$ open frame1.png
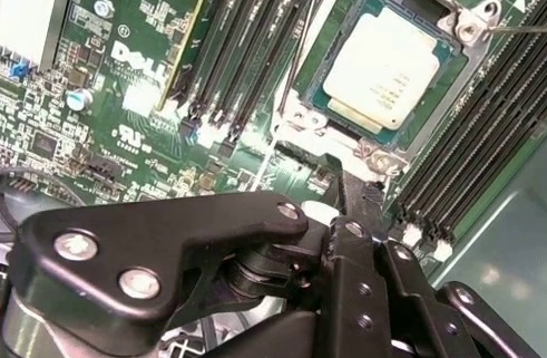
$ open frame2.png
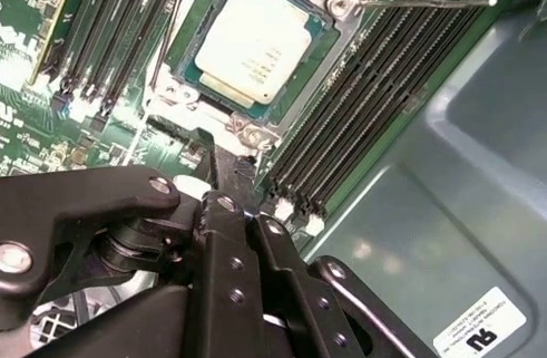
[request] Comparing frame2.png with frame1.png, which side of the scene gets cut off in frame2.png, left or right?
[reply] left
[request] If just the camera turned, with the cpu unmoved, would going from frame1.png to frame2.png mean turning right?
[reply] yes
